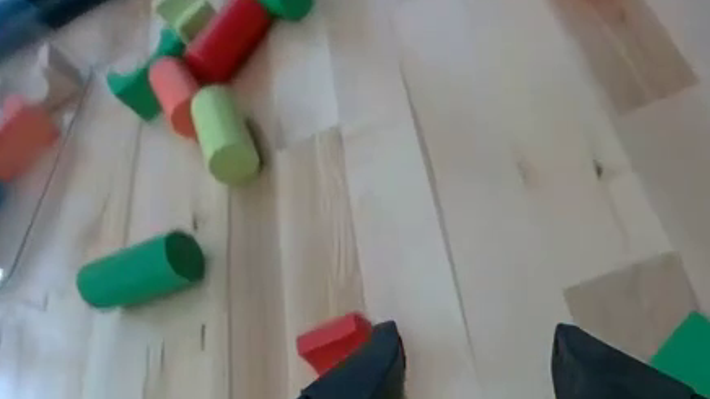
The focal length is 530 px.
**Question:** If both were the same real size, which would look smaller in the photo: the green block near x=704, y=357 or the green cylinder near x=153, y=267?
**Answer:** the green cylinder

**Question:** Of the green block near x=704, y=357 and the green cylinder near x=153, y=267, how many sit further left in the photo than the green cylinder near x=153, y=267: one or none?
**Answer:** none

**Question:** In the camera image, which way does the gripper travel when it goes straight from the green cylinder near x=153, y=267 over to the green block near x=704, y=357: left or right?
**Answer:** right

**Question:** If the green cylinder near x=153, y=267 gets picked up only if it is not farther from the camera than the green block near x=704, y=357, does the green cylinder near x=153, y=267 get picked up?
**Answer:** no

